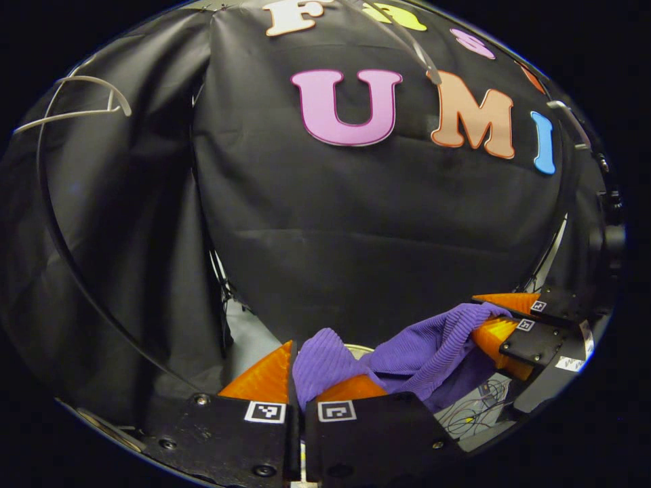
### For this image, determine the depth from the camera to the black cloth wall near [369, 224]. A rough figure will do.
about 53 centimetres

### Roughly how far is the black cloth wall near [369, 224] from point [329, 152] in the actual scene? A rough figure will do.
about 22 centimetres

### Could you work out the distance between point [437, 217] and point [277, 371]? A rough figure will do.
about 54 centimetres

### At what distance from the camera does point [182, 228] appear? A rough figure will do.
about 51 centimetres

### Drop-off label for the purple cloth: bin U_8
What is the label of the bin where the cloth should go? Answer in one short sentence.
The cloth should go in bin U_8.

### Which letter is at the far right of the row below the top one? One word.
I

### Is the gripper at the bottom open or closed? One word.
Closed

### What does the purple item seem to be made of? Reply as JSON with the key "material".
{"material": "fabric"}

